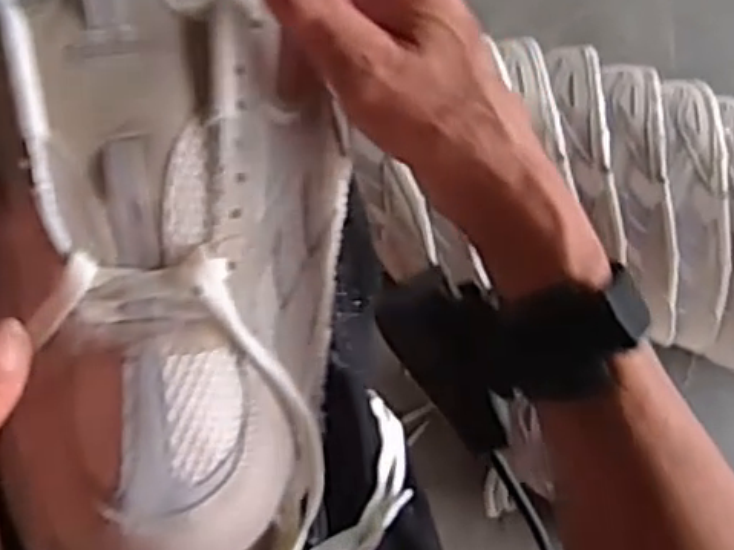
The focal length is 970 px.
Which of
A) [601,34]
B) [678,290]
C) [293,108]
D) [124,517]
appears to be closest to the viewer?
[124,517]

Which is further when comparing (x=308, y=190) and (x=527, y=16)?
(x=527, y=16)

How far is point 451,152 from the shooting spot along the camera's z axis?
1.040ft

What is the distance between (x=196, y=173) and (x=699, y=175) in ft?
2.044

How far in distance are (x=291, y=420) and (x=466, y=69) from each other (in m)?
0.140

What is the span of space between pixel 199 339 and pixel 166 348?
0.012 m

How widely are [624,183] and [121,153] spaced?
607 millimetres

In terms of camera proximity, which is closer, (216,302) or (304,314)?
(216,302)

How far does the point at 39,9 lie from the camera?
317mm

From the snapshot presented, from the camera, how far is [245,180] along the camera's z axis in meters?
0.330

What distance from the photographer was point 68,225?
0.318m

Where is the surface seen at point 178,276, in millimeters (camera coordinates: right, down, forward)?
(-63, 1, 325)

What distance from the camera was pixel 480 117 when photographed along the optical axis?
1.043 ft

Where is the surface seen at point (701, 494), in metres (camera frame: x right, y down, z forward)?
(0.114, 0.075, 0.330)

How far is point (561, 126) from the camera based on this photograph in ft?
2.658

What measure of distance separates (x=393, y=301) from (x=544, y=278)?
0.065 meters

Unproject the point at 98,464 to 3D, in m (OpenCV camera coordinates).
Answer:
(-0.089, 0.063, 0.321)

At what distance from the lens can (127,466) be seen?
31.4 centimetres

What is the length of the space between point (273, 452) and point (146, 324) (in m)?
0.066

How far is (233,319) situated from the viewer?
0.328 metres

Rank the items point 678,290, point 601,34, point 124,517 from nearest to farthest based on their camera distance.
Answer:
1. point 124,517
2. point 678,290
3. point 601,34

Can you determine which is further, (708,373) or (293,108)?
(708,373)

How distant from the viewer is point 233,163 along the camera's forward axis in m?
0.324
